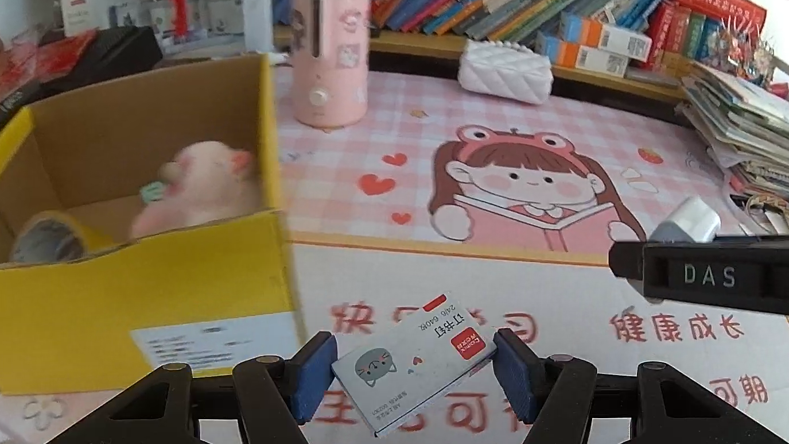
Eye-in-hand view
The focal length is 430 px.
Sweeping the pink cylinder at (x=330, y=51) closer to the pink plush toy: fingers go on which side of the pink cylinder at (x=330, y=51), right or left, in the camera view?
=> right
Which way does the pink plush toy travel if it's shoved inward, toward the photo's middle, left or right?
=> right
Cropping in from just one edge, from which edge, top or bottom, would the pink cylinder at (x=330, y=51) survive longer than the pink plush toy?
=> bottom
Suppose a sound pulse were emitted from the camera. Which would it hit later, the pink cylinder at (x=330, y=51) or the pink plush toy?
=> the pink cylinder
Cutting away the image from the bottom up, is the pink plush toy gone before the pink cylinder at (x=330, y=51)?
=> yes
